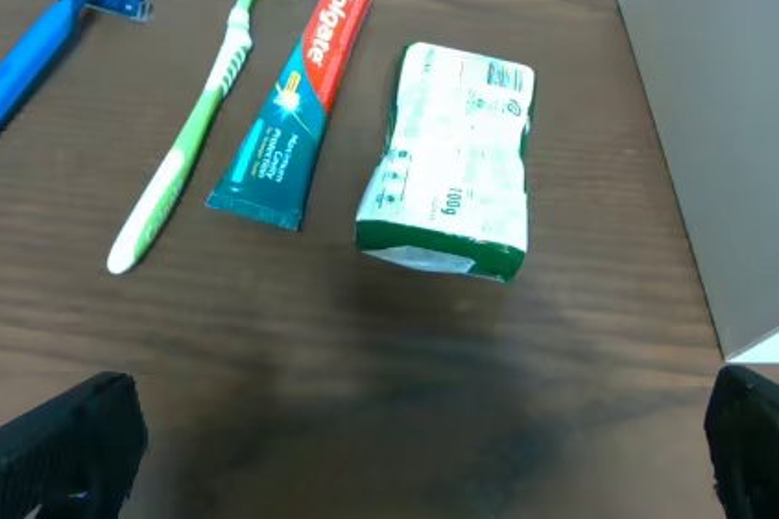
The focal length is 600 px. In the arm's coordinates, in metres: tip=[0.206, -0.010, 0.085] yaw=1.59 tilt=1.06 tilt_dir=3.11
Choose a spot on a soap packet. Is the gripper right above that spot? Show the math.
Soap packet: at (447, 159)
Spot straight below the gripper: (373, 487)
Gap right in the picture ≈ 0.020 m
Gap up in the picture ≈ 0.099 m
Picture right, in the arm's axes = (cos(yaw), sin(yaw)) = (cos(1.59), sin(1.59)) = (-0.019, 1.000)
Picture up, in the arm's axes = (-sin(yaw), cos(yaw)) = (-1.000, -0.019)
Move = gap right × picture right + gap up × picture up = 0.020 × (-0.019, 1.000) + 0.099 × (-1.000, -0.019) = (-0.099, 0.018) m
Goal = tip + move = (0.206, -0.010) + (-0.099, 0.018) = (0.107, 0.008) m
Length of the move = √((-0.099)² + 0.018²) = 0.101 m
Lined up (within 0.02 m)? 0.101 ≥ 0.02, so no
